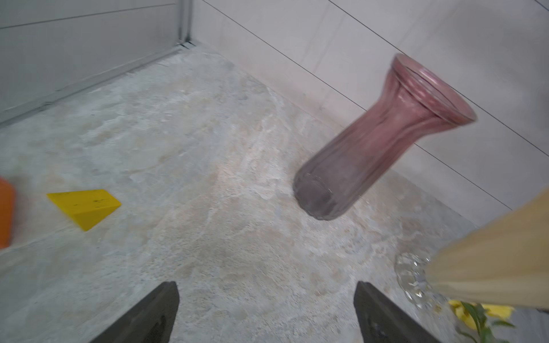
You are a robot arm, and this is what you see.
[INFO] the purple vase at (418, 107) horizontal offset from tool tip (m; use signs: + is right): 0.14
[INFO] the purple vase ahead of fingertips along the gripper's pointing direction (m): 0.12
[INFO] vertical error from the gripper's centerline to the purple vase, wrist view (m; use signs: + is down): -0.06
